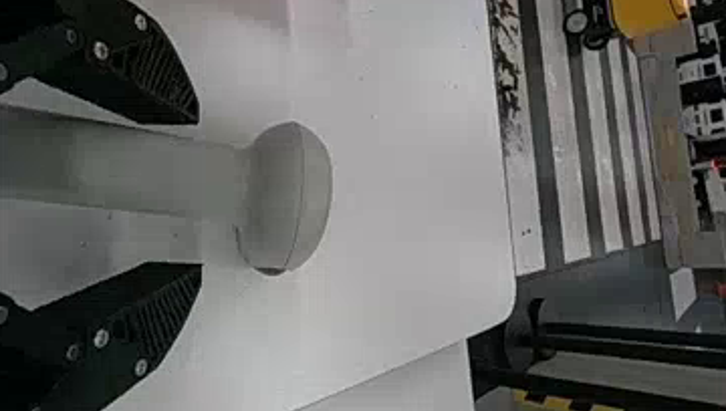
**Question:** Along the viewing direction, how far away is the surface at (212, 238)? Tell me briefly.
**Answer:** The distance from the camera to the surface at (212, 238) is 8.8in.

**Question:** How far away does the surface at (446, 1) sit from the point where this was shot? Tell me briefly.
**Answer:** The surface at (446, 1) has a depth from the camera of 17.1in.

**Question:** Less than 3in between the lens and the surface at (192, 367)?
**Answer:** nope

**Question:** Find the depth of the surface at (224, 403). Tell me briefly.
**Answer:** The z-distance from the camera to the surface at (224, 403) is 8.7in.

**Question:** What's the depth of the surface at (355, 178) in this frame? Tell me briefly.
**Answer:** The camera sees the surface at (355, 178) at a depth of 12.1in.

